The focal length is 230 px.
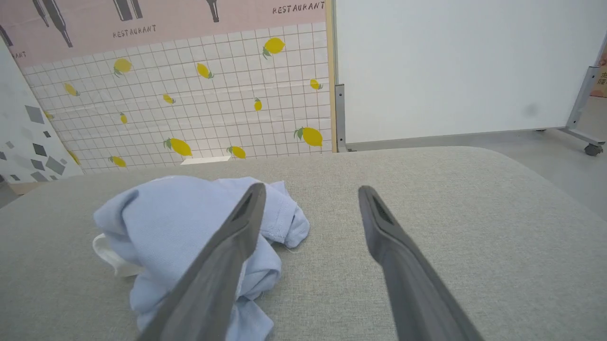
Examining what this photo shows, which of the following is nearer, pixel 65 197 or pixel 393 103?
pixel 65 197

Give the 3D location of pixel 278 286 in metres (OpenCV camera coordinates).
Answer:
(-0.024, 0.116, 0.228)

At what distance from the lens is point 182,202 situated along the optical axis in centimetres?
19.2

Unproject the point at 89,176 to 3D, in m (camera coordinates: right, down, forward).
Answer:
(-0.487, 0.017, 0.515)

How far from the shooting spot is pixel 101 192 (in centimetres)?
42.7

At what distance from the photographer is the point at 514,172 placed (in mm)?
371

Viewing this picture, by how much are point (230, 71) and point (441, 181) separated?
2.639 feet

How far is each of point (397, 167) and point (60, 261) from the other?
50.5cm

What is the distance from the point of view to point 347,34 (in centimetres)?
92.9

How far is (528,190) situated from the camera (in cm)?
32.8

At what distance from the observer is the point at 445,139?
115.0 cm

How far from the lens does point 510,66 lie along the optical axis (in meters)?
0.968

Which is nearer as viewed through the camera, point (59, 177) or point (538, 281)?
point (538, 281)

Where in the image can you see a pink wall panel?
(298, 8)

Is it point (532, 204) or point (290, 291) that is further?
point (532, 204)

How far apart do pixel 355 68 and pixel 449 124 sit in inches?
21.13

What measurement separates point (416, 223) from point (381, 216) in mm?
224

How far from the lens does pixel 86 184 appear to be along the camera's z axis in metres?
0.476
